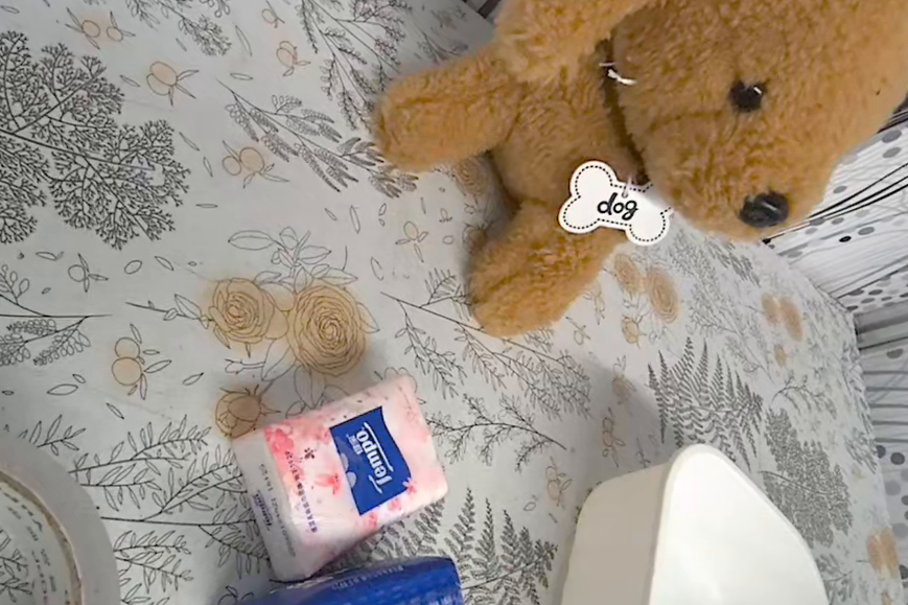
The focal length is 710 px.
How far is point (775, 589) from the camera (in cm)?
39.0
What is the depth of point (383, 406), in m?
0.284
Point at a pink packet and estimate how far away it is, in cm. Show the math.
Position in the image: (340, 469)
Endpoints: (255, 513), (431, 447)
Apparent size = sqrt((431 - 255)^2 + (513 - 447)^2) = 188 px
Physical size ≈ 7.4 cm
Depth = focal length * physical size / apparent size = 710 * 7.4 / 188 = 27.9 cm
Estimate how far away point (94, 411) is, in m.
0.242
